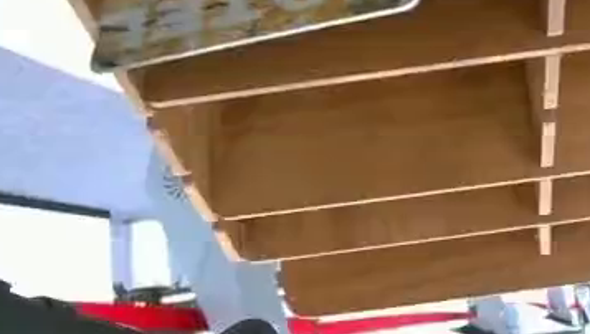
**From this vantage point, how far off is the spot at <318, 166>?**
approximately 214 millimeters

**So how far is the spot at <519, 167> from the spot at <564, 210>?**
approximately 29 millimeters

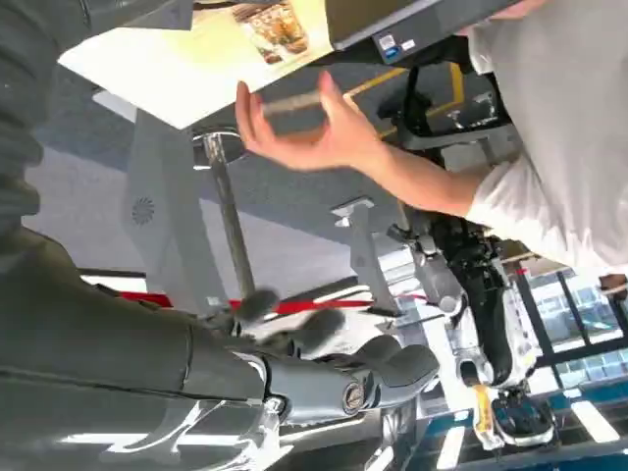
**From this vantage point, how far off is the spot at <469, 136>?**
approximately 1042 millimeters

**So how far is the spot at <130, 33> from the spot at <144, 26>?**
approximately 33 millimeters

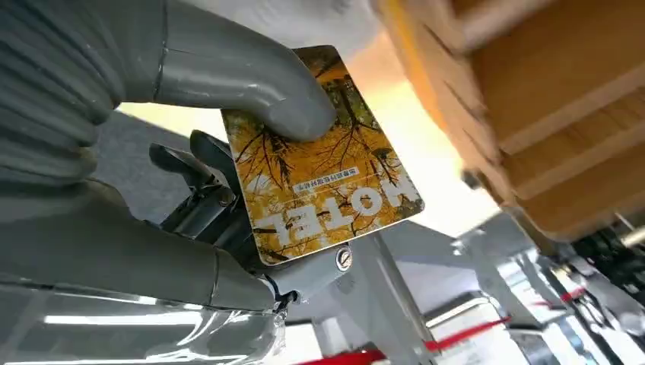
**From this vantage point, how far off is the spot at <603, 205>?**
approximately 146 millimeters

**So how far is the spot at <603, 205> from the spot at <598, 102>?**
approximately 56 millimeters

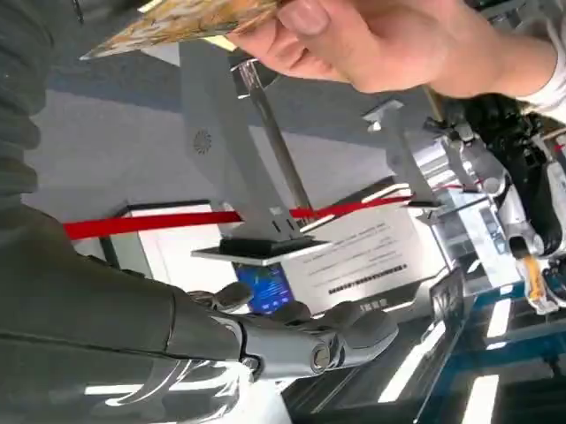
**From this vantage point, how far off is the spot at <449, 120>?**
approximately 1725 millimeters

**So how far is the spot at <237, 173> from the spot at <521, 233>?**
approximately 1177 millimeters

